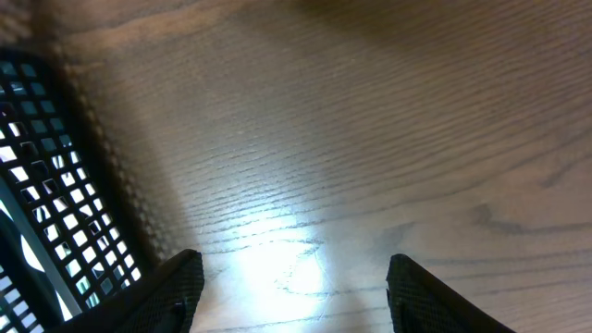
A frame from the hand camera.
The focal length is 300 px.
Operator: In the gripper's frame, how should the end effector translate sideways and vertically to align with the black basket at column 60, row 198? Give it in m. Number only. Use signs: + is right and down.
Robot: (-0.144, 0.024)
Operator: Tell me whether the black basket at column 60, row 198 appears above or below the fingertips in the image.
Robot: above
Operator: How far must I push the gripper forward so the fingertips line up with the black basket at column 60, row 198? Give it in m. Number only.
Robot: 0.086
